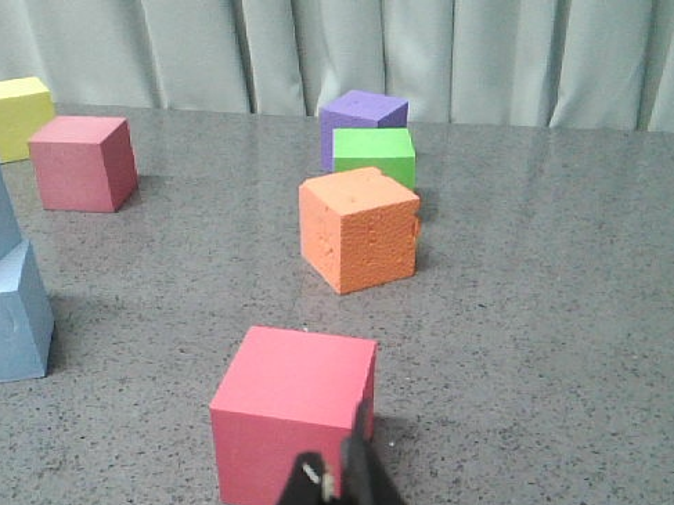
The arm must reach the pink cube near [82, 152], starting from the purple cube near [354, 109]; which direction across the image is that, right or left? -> Left.
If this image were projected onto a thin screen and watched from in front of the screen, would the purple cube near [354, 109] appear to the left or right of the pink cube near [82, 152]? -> Right.
